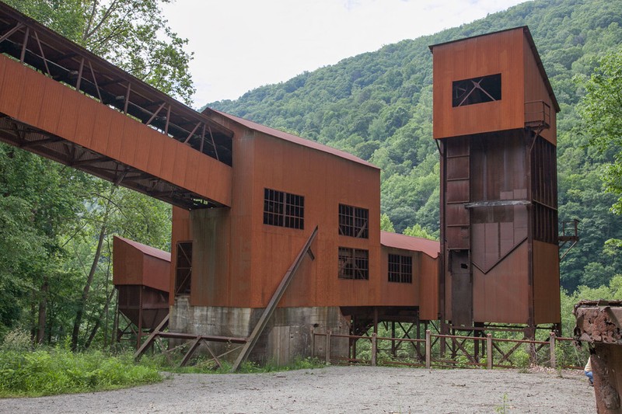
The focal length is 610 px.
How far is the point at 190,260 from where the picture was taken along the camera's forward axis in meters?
22.9

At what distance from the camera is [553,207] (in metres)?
27.6

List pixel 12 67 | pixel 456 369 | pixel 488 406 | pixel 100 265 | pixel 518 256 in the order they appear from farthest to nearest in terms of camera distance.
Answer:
pixel 100 265, pixel 518 256, pixel 456 369, pixel 12 67, pixel 488 406

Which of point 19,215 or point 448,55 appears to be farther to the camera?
point 448,55

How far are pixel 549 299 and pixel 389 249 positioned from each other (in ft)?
23.8

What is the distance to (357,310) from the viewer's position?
27.4m

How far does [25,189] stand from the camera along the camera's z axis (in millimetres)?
22469

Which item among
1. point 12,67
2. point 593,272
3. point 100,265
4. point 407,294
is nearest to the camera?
point 12,67

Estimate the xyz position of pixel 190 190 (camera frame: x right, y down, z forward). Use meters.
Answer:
(-3.92, -0.53, 19.81)

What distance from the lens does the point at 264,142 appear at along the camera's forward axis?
21.9 meters

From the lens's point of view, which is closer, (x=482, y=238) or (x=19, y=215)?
(x=19, y=215)

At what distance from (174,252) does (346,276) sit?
7.14 meters

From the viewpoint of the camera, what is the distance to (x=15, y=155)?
2258 centimetres

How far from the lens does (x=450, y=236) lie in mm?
25969

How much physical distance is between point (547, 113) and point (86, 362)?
20395 millimetres

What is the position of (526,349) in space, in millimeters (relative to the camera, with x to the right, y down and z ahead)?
(7986, 5266, 22609)

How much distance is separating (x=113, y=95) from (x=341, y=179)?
10272 mm

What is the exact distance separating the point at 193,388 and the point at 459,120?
16303 mm

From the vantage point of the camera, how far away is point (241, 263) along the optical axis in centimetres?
2098

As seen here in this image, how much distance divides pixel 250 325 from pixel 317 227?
202 inches

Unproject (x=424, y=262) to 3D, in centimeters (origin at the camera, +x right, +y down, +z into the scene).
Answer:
(576, 279, 3088)

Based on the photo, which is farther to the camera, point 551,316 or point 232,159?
point 551,316

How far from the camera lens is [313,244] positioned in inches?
937
